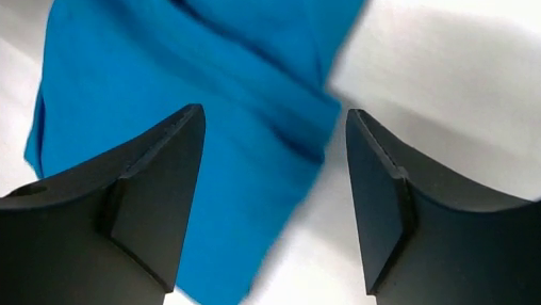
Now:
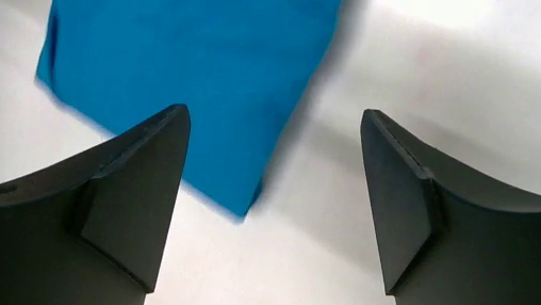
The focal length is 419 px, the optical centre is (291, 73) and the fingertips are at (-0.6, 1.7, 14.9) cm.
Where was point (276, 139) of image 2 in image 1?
[262, 256]
